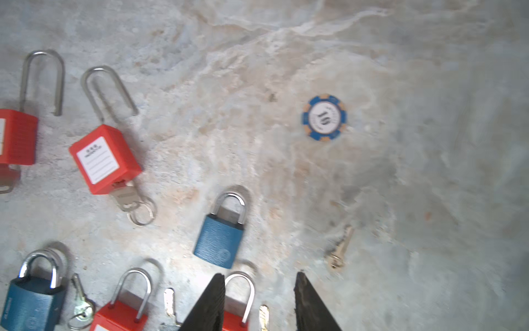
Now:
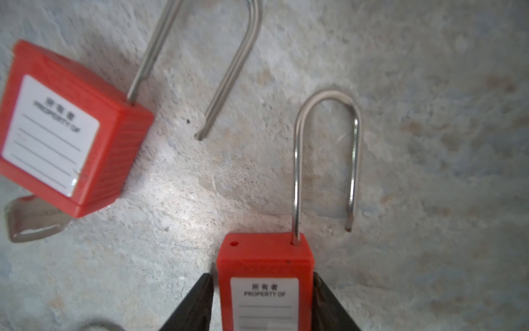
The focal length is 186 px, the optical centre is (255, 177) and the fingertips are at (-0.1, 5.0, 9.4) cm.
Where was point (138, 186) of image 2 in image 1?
[41, 153]
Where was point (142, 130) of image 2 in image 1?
[32, 123]
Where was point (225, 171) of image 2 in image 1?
[75, 124]
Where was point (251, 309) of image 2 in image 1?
[92, 162]
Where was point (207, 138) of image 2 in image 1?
[62, 114]
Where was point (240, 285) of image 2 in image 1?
[81, 154]
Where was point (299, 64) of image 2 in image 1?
[83, 68]
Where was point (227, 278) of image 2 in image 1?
[75, 154]
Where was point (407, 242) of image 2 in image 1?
[167, 108]
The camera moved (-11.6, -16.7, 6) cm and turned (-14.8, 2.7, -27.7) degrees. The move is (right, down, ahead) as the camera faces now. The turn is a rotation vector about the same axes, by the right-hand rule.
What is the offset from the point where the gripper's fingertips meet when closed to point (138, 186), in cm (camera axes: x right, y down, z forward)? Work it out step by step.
Match in image 1: (41, 153)
Lens distortion: small
With the camera's turn undone = (41, 153) rotated by (14.8, -2.7, 27.7) degrees = (40, -26)
Parallax in y = -26 − 186 = -212 px
Pixels from centre = -26 − 177 = -203 px
Depth = (focal length × move down − pixels from centre × move ahead) ÷ parallax = (186 × (-16.7) − (-203) × 6) ÷ (-212) = (-3106.2 − (-1218)) ÷ (-212) = -1888.2 ÷ (-212) = 8.9 cm
Right of the camera = (x − centre x) × depth ÷ focal length = (138 − 255) × 8.9 ÷ 186 = -5.6 cm
Down from the camera = (y − centre y) × depth ÷ focal length = (186 − 177) × 8.9 ÷ 186 = 0.4 cm
Offset = (right, down, depth) − fingertips = (-5.6, 0.4, 8.9) − (-0.1, 5.0, 9.4) = (-5.5, -4.6, -0.5) cm
Is that point where the fingertips would close? no
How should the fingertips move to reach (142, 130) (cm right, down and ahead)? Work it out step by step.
Match in image 1: (32, 123)
Lens distortion: small
With the camera's turn undone = (32, 123) rotated by (14.8, -2.7, 27.7) degrees = (36, -76)
Parallax in y = -76 − 130 = -206 px
Pixels from centre = -76 − 177 = -253 px
Depth = (focal length × move down − pixels from centre × move ahead) ÷ parallax = (186 × (-16.7) − (-253) × 6) ÷ (-206) = (-3106.2 − (-1518)) ÷ (-206) = -1588.2 ÷ (-206) = 7.7 cm
Right of the camera = (x − centre x) × depth ÷ focal length = (142 − 255) × 7.7 ÷ 186 = -4.7 cm
Down from the camera = (y − centre y) × depth ÷ focal length = (130 − 177) × 7.7 ÷ 186 = -1.9 cm
Offset = (right, down, depth) − fingertips = (-4.7, -1.9, 7.7) − (-0.1, 5.0, 9.4) = (-4.6, -6.9, -1.7) cm
Is that point where the fingertips would close? no
